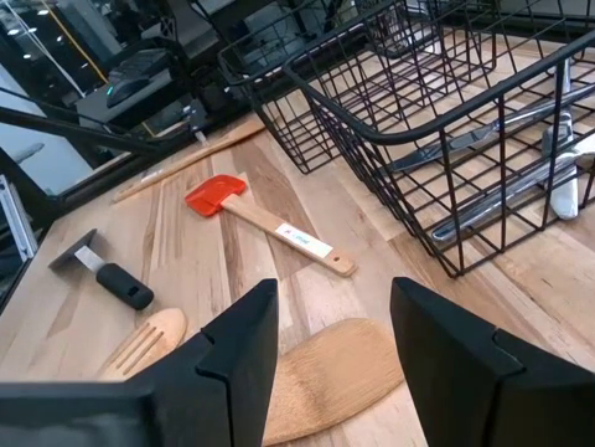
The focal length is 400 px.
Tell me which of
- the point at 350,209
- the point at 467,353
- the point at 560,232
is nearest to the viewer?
the point at 467,353

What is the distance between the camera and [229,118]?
722 mm

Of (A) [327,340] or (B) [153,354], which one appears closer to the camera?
(A) [327,340]

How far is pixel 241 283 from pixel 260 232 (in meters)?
0.07

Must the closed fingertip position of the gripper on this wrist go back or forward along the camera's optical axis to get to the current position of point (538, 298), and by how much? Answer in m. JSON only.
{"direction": "forward", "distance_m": 0.110}

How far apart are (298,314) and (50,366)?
0.865 ft

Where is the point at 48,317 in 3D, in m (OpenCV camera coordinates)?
(-0.286, 0.108, 0.464)

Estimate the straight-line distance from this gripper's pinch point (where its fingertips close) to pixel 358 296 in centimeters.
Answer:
17.6

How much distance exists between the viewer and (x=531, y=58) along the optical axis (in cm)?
42.0

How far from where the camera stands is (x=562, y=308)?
0.21 metres

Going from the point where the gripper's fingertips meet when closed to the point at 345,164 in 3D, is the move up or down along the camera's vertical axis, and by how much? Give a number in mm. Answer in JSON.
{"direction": "up", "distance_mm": 82}

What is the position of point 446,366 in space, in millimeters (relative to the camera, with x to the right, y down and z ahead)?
(28, 26, 73)

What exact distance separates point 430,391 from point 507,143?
308 mm

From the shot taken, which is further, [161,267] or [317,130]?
[317,130]

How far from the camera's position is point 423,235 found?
264mm

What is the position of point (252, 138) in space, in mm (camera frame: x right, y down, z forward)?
(-68, -129, 612)

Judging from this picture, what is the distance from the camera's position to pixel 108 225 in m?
0.61

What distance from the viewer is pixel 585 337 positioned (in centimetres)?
19.3

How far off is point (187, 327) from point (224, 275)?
58 millimetres

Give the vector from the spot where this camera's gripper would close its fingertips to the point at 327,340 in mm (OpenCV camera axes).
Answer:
(7, 56, 148)

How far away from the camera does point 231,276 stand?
36.5 centimetres

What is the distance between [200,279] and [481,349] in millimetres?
341

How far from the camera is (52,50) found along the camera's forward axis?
327.2 centimetres

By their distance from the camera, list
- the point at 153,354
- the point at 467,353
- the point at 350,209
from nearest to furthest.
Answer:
1. the point at 467,353
2. the point at 153,354
3. the point at 350,209

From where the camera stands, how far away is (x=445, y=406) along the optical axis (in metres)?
0.07

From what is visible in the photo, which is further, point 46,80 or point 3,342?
point 46,80

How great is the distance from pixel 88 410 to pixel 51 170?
3.48 m
